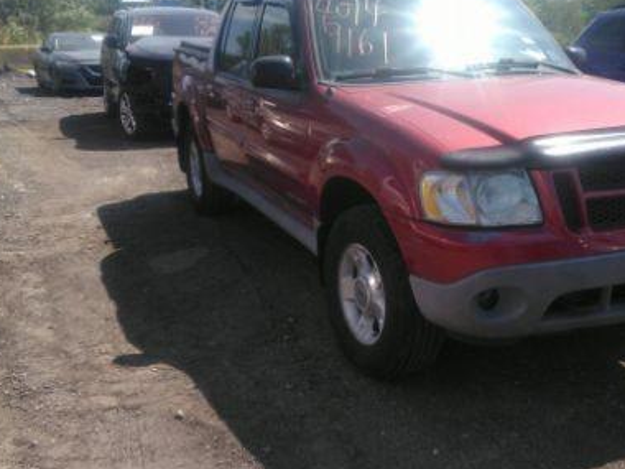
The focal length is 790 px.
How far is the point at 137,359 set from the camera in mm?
4144

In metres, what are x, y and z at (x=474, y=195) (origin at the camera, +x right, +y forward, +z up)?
(0.63, 3.00, 0.15)

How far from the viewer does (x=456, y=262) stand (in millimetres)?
2950

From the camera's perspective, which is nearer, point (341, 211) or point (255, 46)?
point (341, 211)

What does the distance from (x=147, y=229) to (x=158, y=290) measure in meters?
1.51

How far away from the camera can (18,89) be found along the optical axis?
1922 cm

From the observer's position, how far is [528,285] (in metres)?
2.90

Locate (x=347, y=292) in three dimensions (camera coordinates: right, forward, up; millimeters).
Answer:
(173, 3805, -278)

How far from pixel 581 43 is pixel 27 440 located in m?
7.72

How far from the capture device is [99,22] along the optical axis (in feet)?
163

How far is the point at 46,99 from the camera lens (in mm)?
16821

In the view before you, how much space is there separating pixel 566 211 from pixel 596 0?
53251 mm

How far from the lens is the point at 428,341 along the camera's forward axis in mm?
3386

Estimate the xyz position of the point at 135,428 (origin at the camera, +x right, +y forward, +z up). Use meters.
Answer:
(-0.75, 3.47, -0.83)

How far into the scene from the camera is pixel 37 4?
41821mm

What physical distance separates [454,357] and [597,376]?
0.70m

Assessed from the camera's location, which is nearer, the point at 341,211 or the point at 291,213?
the point at 341,211

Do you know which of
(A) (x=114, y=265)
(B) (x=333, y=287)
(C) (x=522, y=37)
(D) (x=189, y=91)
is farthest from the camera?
(D) (x=189, y=91)

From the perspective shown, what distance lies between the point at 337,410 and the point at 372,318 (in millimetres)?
447

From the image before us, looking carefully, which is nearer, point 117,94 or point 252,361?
point 252,361

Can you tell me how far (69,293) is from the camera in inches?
204

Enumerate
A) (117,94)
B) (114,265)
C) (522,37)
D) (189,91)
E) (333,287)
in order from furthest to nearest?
(117,94), (189,91), (114,265), (522,37), (333,287)

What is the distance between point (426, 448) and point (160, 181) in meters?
5.81
